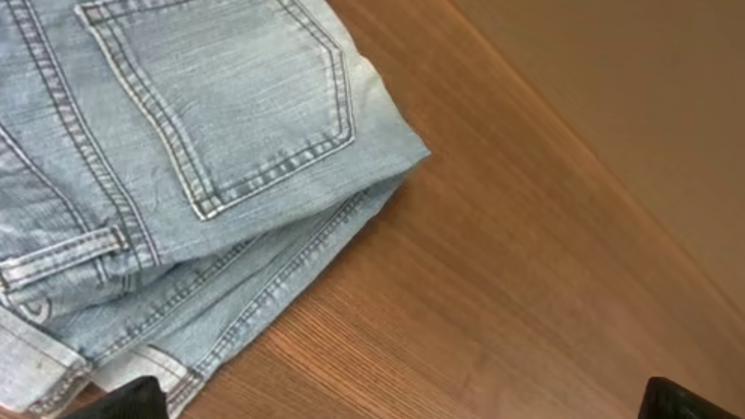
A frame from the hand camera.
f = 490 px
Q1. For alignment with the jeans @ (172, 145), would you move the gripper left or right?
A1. left

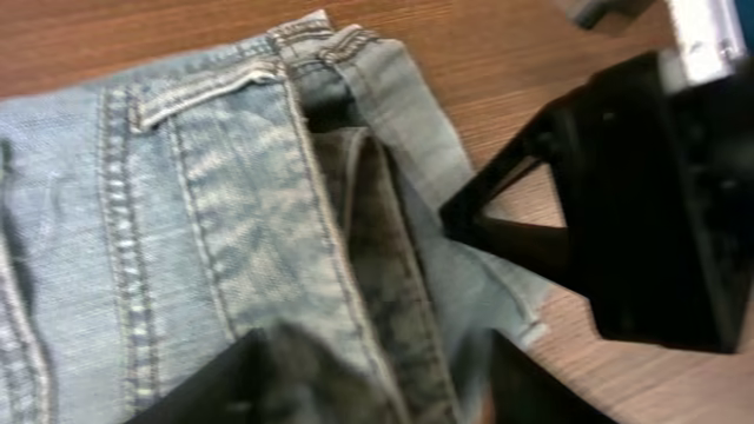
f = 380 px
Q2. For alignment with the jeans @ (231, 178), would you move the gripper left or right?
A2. left

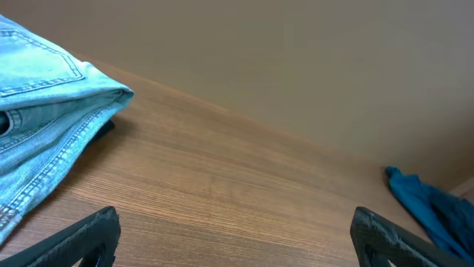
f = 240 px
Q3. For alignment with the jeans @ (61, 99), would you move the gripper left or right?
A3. left

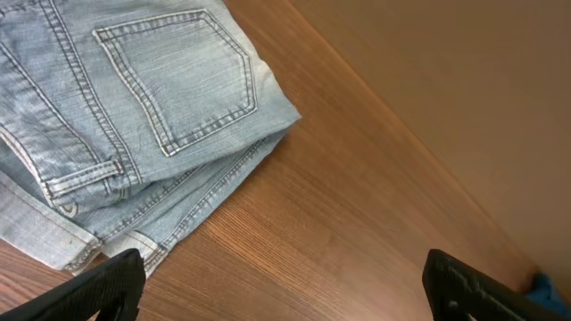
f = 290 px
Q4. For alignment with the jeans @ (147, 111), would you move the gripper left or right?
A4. left

